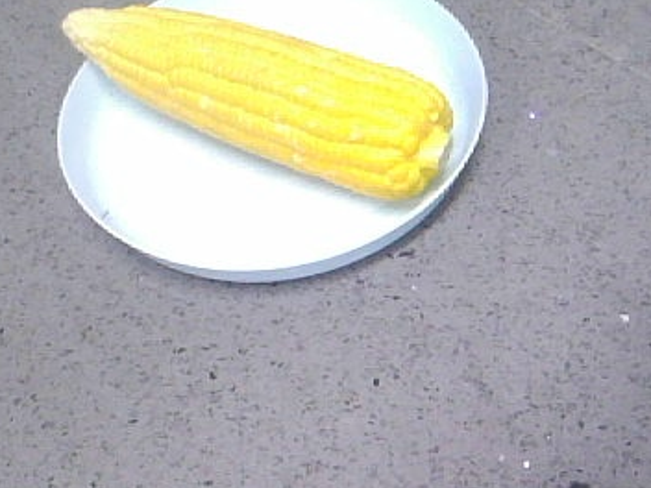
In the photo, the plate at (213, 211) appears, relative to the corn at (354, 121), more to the left.
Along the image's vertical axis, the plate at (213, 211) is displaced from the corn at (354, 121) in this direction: down.
